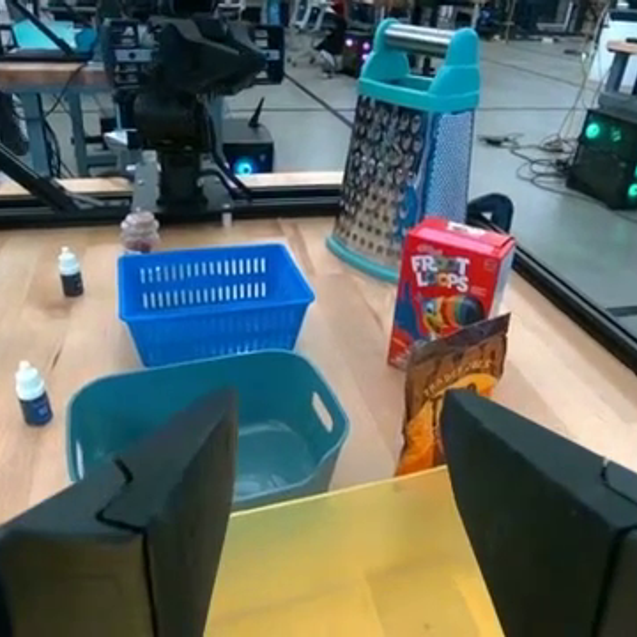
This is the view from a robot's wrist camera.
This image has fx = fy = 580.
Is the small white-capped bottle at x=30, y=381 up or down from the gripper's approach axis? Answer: down
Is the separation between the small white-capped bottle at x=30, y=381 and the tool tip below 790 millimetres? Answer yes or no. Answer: yes
